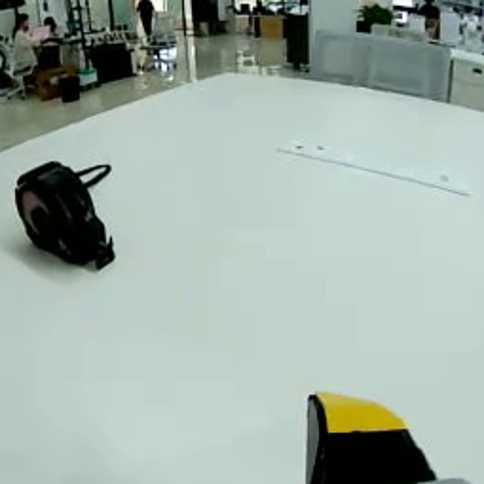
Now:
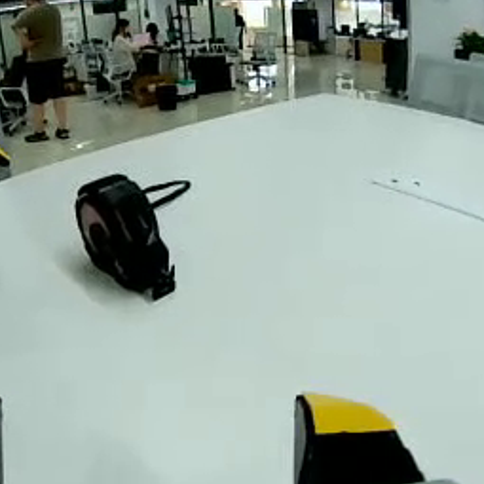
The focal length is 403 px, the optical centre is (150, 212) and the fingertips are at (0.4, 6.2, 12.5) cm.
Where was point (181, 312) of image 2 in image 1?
[124, 284]
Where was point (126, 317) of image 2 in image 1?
[73, 291]
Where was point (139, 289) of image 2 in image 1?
[82, 262]
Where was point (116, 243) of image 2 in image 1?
[58, 223]
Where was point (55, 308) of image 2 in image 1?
[9, 288]
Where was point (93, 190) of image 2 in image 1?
[32, 178]
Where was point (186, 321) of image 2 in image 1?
[130, 293]
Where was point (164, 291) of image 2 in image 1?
[105, 261]
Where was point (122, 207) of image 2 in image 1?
[61, 190]
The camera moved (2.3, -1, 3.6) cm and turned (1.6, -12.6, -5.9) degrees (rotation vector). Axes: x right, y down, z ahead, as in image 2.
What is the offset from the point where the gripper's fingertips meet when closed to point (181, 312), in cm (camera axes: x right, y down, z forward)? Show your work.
Same point in image 1: (124, 284)
Lens distortion: small
Corrected for the turn = (124, 284) rotated by (-1.6, 12.6, 5.9) degrees = (205, 298)
Shift in x = 205 - 181 = 24 px
Pixels from centre = 205 - 150 = 55 px
Depth = (focal length * move right - pixels from centre * move ahead) / shift = (403 * 2.3 - 55 * 3.6) / 24 = (926.9 - 198) / 24 = 728.9 / 24 = 30.4 cm
Right of the camera: about 2.4 cm
Down from the camera: about 7.7 cm
From the fingertips = (right, down, depth) - fingertips = (2.4, 7.7, 30.4) - (0.4, 6.2, 12.5) = (2.0, 1.5, 17.9) cm
Would the fingertips close on that exact spot? no
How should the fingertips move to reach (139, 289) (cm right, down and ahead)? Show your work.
Same point in image 1: (82, 262)
Lens distortion: small
Corrected for the turn = (82, 262) rotated by (-1.6, 12.6, 5.9) degrees = (166, 270)
Shift in x = 166 - 139 = 27 px
Pixels from centre = 166 - 150 = 16 px
Depth = (focal length * move right - pixels from centre * move ahead) / shift = (403 * 2.3 - 16 * 3.6) / 27 = (926.9 - 57.6) / 27 = 869.3 / 27 = 32.2 cm
Right of the camera = (x - centre x) * depth / focal length = (139 - 150) * 32.2 / 403 = -0.9 cm
Down from the camera = (y - centre y) * depth / focal length = (289 - 212) * 32.2 / 403 = 6.2 cm
From the fingertips = (right, down, depth) - fingertips = (-0.9, 6.2, 32.2) - (0.4, 6.2, 12.5) = (-1.3, 0.0, 19.7) cm
Would the fingertips close on that exact spot? no
